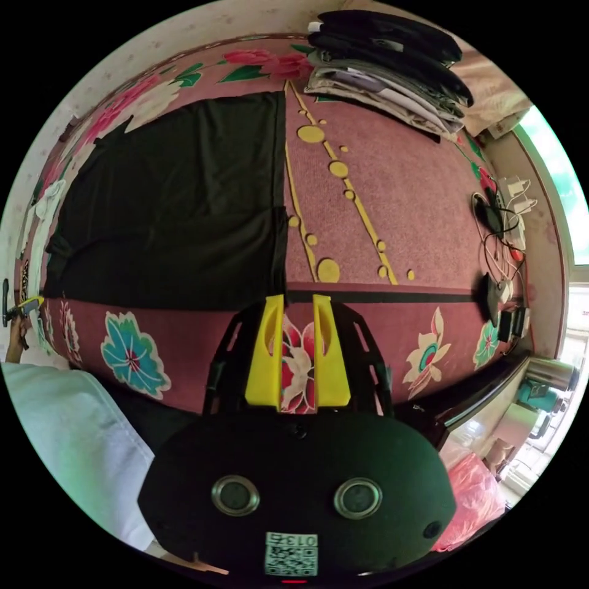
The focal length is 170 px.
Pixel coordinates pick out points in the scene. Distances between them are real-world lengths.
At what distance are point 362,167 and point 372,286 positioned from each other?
0.773 feet

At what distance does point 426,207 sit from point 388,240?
0.481 feet

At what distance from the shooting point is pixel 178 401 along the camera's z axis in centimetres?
26.0

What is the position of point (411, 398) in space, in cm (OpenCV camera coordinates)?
(26.9, 23.5, 30.8)

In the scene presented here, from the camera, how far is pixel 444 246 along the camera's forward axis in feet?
0.93

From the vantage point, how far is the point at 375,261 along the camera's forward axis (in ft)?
0.89

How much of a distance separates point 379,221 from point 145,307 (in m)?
0.45

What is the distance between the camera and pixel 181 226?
23.9cm

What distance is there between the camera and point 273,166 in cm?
25.2

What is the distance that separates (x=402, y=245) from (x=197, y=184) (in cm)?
39.1

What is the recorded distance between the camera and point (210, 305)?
25.2cm

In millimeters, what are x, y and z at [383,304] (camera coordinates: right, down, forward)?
(152, 10, 277)

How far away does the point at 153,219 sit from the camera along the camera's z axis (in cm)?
23.3

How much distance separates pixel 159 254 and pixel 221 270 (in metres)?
0.13

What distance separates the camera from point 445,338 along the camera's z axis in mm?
298

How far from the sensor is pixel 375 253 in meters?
0.27

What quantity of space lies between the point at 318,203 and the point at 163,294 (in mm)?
305

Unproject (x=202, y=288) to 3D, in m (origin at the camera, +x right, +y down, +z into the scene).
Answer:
(-0.150, -0.015, 0.248)
